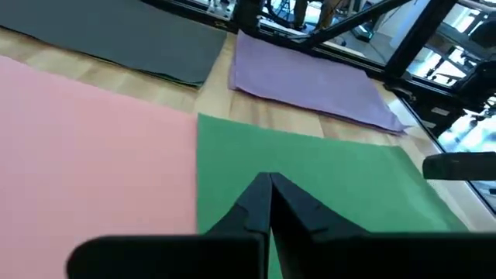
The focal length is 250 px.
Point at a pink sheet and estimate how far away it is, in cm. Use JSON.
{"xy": [85, 147], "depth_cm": 21.5}
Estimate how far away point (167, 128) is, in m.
0.261
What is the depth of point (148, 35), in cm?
39.7
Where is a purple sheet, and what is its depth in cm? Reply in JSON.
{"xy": [311, 77], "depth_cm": 46.5}
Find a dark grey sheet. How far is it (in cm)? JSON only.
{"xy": [116, 35], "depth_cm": 36.9}
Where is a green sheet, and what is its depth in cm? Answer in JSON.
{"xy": [325, 178], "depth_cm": 27.9}
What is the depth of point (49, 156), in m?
0.198
